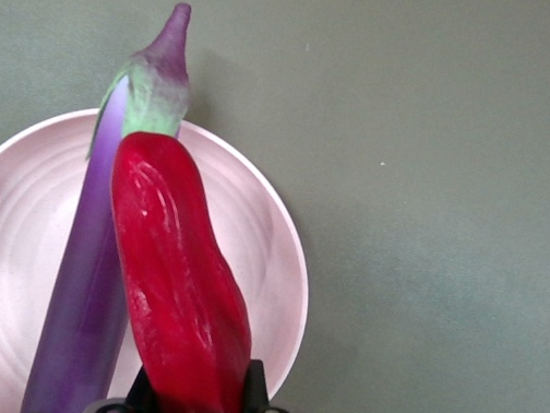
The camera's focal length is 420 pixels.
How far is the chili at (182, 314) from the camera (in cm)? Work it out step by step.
Real span ≈ 3.6 cm
Opposite edges: (131, 323), (245, 304)
Apparent span = √((245 − 131)² + (323 − 304)²) = 116 px
Distance = focal length × real span ÷ apparent span = 420 × 3.6 ÷ 116 = 13.0 cm
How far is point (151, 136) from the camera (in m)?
0.131
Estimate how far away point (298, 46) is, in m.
0.232
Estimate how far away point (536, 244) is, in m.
0.255
